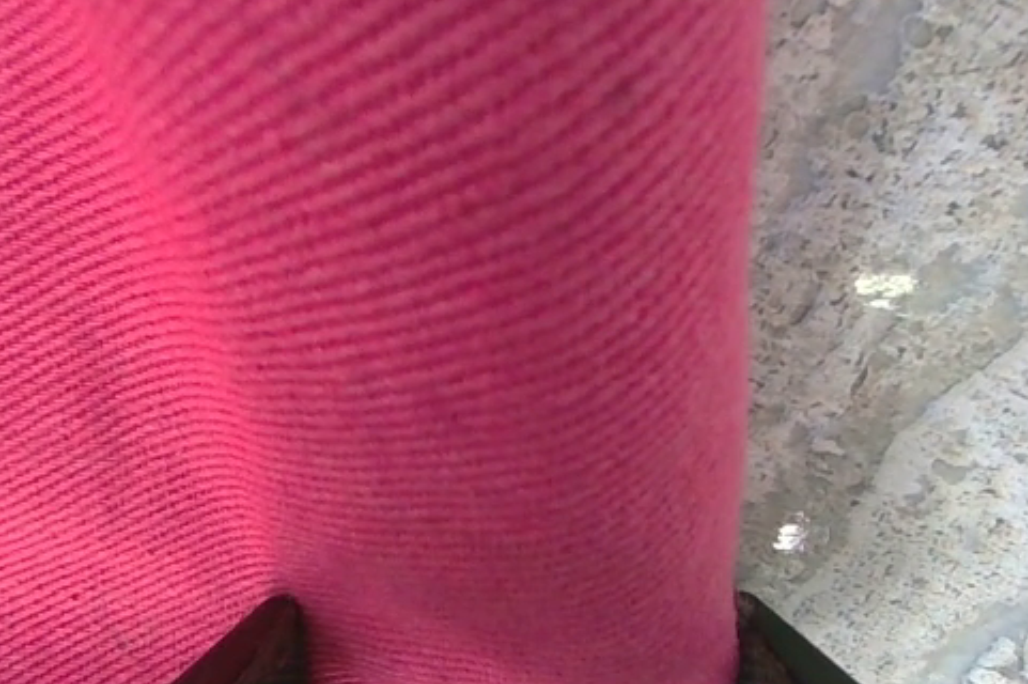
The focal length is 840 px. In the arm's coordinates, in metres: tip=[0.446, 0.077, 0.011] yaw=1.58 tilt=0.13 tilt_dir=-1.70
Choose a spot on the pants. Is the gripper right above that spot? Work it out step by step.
Pants: pixel (334, 246)
Going straight down, the gripper lands at: (508, 641)
Error right in the image: about -0.011 m
Error up in the image: about 0.052 m
Image right, in the arm's axes = (cos(yaw), sin(yaw)) = (cos(1.58), sin(1.58)) = (-0.009, 1.000)
Image up, in the arm's axes = (-sin(yaw), cos(yaw)) = (-1.000, -0.009)
Move = error right * image right + error up * image up = -0.011 * (-0.009, 1.000) + 0.052 * (-1.000, -0.009) = (-0.052, -0.011) m
Goal = tip + move = (0.446, 0.077) + (-0.052, -0.011) = (0.394, 0.066) m
Length of the move = sqrt((-0.052)^2 + (-0.011)^2) = 0.053 m
Lined up (within 0.02 m)? 0.053 >= 0.02, so no
